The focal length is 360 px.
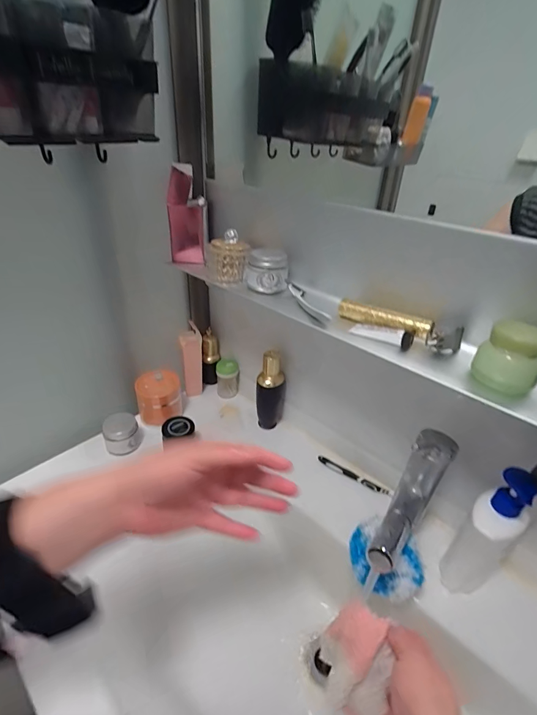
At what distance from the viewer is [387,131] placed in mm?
850

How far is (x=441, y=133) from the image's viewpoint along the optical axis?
53.31 inches

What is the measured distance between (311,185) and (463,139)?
2.757 ft

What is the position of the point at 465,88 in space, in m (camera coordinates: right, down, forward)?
(0.678, -0.928, 1.236)

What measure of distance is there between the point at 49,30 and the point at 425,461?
57.9cm

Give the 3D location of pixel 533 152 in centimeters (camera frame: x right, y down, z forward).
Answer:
(99.7, -77.2, 134.9)

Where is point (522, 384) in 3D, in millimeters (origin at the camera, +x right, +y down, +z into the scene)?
(245, 26, 347)

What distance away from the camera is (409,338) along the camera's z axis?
41.2 centimetres

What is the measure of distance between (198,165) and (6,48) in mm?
423

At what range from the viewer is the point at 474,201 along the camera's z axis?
59.27 inches

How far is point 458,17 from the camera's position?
1.063 meters

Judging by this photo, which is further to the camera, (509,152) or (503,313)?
(509,152)

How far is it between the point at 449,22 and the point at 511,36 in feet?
0.752

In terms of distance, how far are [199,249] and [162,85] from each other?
0.263m

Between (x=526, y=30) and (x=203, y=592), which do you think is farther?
(x=526, y=30)

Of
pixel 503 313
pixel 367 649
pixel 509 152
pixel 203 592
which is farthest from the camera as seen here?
pixel 509 152

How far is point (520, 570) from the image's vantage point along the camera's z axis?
491mm

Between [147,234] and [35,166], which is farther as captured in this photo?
[147,234]

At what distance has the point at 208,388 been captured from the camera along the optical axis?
2.767ft

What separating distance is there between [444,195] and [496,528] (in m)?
1.497

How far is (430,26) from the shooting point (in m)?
1.023

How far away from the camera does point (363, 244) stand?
0.475 meters

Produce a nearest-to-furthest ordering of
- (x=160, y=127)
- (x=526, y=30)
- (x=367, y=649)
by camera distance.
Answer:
(x=367, y=649) < (x=160, y=127) < (x=526, y=30)
